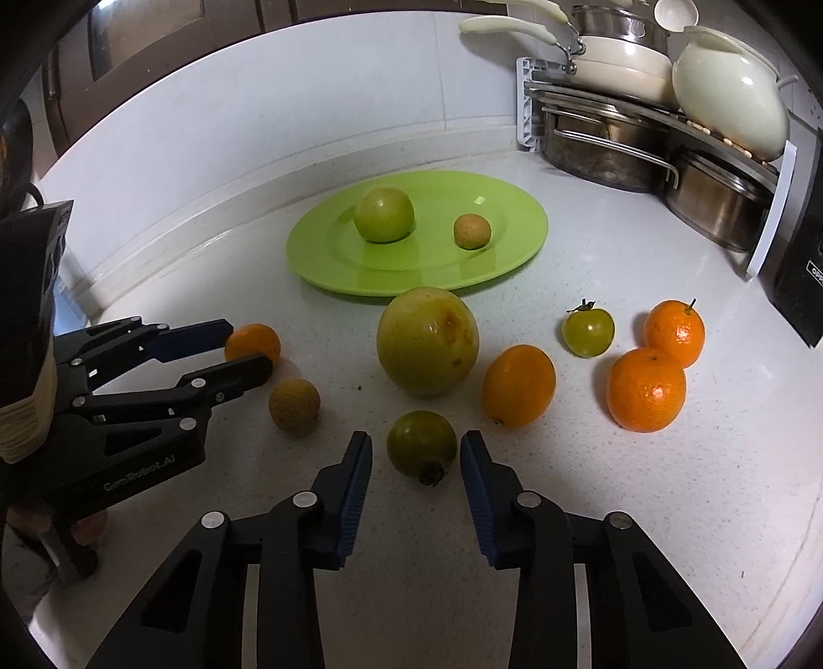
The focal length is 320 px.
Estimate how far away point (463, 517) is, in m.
0.12
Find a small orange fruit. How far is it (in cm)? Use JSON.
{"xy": [521, 382], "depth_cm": 12.4}
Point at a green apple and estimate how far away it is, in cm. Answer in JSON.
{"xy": [384, 212], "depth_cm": 22.3}
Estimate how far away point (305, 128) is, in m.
0.31
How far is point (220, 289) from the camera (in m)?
0.25
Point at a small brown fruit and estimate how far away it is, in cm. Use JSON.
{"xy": [296, 400], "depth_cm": 13.8}
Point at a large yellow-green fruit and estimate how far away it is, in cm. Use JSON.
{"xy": [427, 331], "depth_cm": 12.6}
